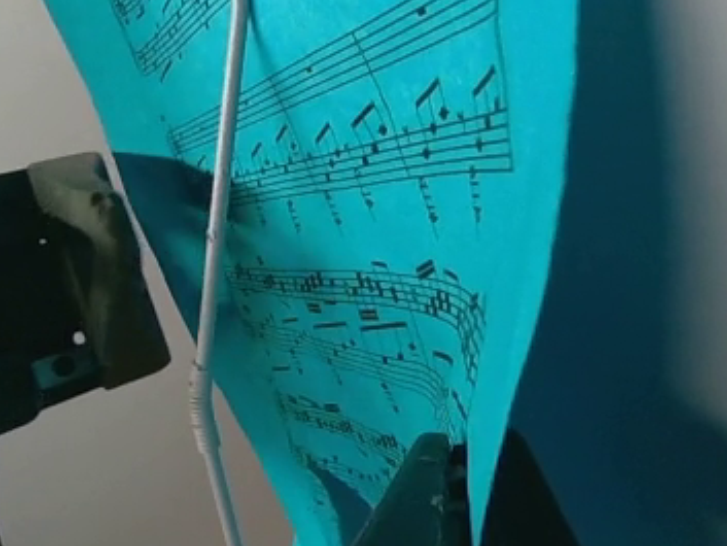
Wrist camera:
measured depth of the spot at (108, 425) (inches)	28.2
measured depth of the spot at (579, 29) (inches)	2.9
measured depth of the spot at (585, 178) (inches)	3.3
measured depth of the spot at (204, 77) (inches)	6.9
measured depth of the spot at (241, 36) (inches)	5.7
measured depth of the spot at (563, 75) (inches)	2.9
